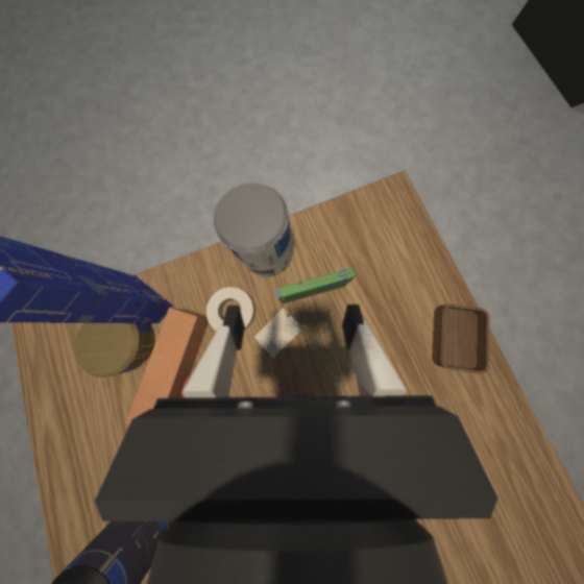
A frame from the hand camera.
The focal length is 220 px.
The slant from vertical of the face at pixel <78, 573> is 45°.
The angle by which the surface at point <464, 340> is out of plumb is 90°.
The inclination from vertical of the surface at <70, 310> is 0°.
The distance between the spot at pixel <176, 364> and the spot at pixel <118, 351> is 8.0 centimetres.
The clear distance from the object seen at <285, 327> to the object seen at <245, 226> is 4.8 centimetres.
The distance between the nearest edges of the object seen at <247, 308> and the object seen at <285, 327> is 1.5 centimetres.
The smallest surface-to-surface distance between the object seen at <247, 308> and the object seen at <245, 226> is 2.9 centimetres.
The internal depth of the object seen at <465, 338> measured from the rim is 1.5 centimetres.
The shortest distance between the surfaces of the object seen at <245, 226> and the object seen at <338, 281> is 3.1 centimetres.
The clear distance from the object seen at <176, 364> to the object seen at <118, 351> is 2.4 centimetres.
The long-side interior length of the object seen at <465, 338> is 7.4 centimetres.
